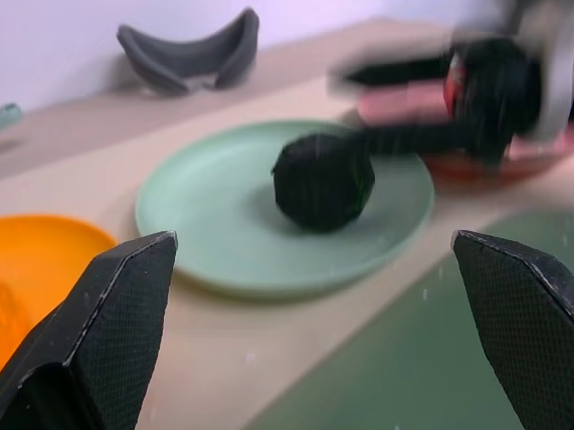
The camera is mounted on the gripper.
The distance separating the mint plate at x=218, y=240 and the spot at pixel x=197, y=178 is roughly 0.08 m.
The distance separating the spot at pixel x=212, y=414 and the spot at pixel x=42, y=333 is roughly 0.12 m.
The distance separating the spot at pixel x=317, y=241 and the spot at pixel x=163, y=177 is roughly 0.13 m.
The distance separating the spot at pixel x=380, y=223 and the spot at pixel x=267, y=206 is roughly 0.08 m.
Between the spot at pixel x=267, y=206 and the spot at pixel x=42, y=333, the more distant from the lens is the spot at pixel x=267, y=206.
In terms of distance to the camera, between the mint plate at x=218, y=240 and the spot at pixel x=212, y=414 the larger belongs to the mint plate at x=218, y=240.
The spot at pixel x=197, y=178 has a depth from the camera of 0.31 m.
The spot at pixel x=380, y=223 has a depth from the camera of 0.25 m.
